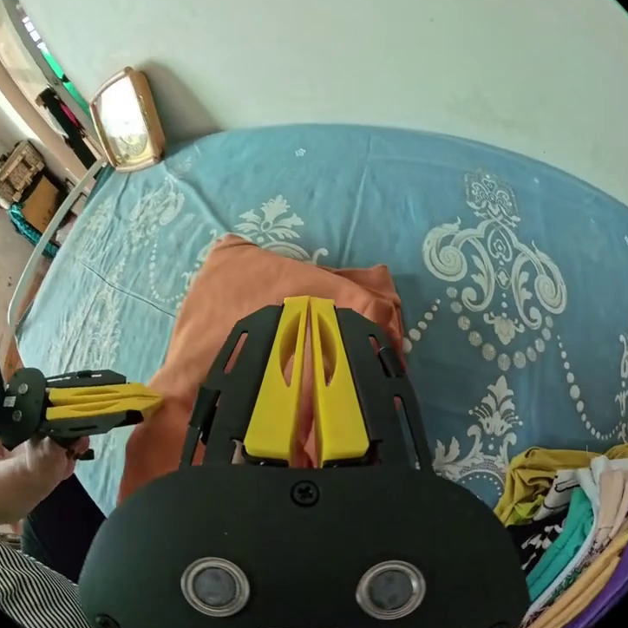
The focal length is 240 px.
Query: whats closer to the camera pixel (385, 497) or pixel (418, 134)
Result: pixel (385, 497)
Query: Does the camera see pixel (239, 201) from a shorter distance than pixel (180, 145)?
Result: yes
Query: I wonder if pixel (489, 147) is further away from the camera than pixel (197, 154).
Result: no
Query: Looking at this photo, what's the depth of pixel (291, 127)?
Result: about 52.2 cm
